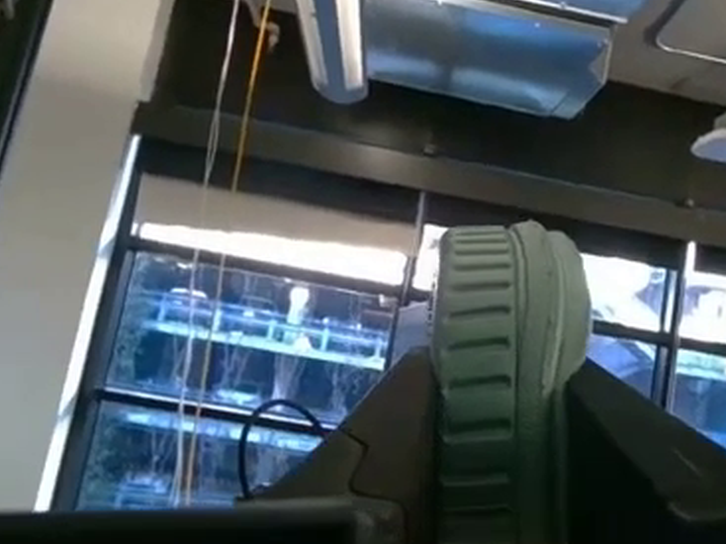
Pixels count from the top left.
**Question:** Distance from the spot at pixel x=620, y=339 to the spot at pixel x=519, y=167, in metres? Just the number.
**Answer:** 1.26

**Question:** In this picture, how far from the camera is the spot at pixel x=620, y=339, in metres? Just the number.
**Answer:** 3.88

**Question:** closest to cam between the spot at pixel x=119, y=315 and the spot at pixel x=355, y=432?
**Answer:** spot at pixel x=355, y=432

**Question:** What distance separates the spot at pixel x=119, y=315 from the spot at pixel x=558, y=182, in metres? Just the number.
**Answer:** 2.80

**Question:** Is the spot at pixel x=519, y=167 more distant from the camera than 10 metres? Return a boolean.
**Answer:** False

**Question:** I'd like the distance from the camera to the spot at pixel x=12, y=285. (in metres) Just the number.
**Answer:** 3.74

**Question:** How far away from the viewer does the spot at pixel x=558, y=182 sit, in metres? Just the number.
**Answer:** 3.82

